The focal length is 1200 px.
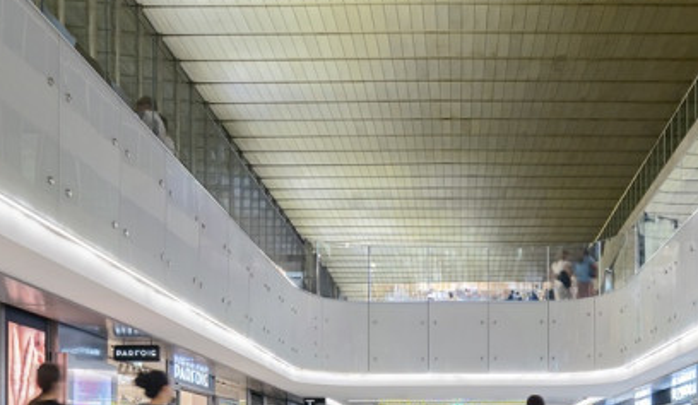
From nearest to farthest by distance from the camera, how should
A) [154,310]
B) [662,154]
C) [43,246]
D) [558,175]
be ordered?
[43,246] < [154,310] < [662,154] < [558,175]

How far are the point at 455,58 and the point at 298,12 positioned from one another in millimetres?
2925

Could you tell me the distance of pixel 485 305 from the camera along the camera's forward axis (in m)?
27.9

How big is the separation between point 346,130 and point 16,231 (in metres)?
14.3

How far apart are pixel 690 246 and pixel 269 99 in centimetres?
807

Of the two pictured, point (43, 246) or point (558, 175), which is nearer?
point (43, 246)

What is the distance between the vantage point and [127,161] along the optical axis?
1273cm

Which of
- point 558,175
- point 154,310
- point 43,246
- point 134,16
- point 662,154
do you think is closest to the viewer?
point 43,246

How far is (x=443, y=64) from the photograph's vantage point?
19383mm

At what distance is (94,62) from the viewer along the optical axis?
43.8 ft

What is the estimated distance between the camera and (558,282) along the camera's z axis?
28.1 meters

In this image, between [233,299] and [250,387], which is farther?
[250,387]

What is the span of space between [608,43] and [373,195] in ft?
38.1

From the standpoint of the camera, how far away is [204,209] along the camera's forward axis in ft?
55.2

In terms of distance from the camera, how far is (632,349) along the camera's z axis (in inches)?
884

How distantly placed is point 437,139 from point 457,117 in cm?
168

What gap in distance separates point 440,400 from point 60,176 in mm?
22079

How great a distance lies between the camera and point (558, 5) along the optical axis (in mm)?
16809

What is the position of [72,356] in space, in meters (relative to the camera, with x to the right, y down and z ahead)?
(-3.28, 1.85, 14.59)

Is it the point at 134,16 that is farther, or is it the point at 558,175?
the point at 558,175

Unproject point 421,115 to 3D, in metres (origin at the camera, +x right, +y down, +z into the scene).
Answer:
(1.35, -1.60, 22.25)

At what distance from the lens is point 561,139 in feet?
77.7

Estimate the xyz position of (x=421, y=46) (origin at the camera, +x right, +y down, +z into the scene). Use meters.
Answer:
(1.13, -2.38, 18.65)
